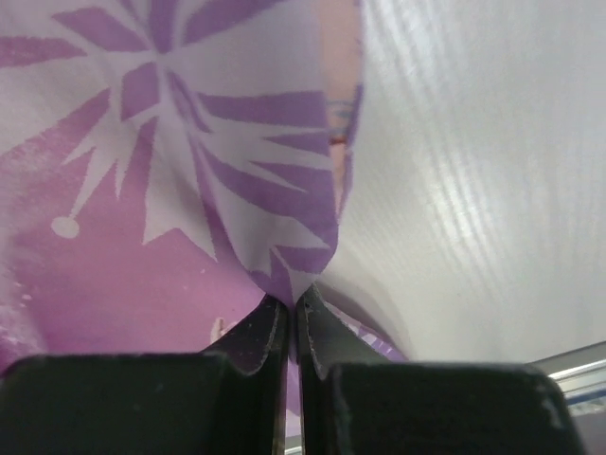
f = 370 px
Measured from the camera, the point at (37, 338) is 17 centimetres away.
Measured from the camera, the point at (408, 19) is 10 centimetres away.
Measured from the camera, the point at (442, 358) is 23 centimetres away.
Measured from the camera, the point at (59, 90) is 10 centimetres away.
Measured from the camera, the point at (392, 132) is 12 centimetres away.
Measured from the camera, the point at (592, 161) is 14 centimetres away.
